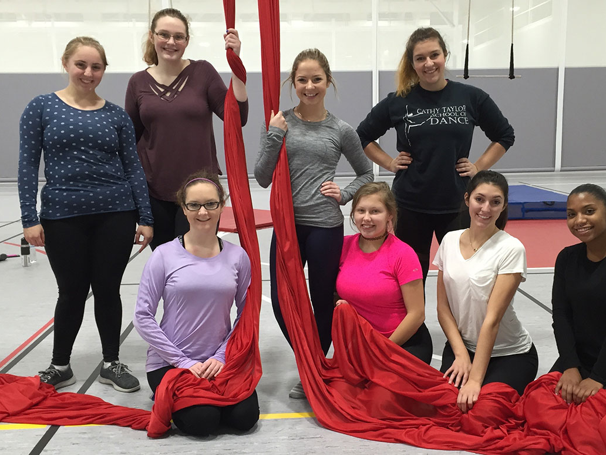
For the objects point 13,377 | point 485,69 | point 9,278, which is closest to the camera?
point 13,377

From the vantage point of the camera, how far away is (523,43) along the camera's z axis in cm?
982

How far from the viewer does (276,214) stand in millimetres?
2196

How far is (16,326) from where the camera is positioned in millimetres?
3183

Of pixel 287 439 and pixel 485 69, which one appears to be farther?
pixel 485 69

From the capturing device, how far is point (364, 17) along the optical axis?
9.64 m

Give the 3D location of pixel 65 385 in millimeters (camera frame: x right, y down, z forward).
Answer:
(-935, 622, 2418)

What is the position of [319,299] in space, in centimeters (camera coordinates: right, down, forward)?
(6, 27, 230)

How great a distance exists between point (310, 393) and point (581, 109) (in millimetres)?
9417

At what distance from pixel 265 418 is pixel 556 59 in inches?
372

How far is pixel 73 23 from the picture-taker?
9.59 metres

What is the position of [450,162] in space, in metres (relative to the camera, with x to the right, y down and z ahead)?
(0.60, -0.26, 2.43)

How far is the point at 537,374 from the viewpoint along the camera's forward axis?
243 centimetres

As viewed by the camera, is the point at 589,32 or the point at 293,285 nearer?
the point at 293,285

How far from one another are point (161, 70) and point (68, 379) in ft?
4.19

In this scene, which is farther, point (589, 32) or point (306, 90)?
point (589, 32)

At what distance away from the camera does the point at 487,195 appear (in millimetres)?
2100

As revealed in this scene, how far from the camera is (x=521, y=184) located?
8.05 meters

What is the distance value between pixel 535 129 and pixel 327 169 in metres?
8.73

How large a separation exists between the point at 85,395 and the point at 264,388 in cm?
67

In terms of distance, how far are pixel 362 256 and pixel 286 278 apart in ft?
0.98

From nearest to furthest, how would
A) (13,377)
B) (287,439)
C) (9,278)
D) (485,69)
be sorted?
(287,439) < (13,377) < (9,278) < (485,69)

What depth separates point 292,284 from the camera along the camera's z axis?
7.11 ft
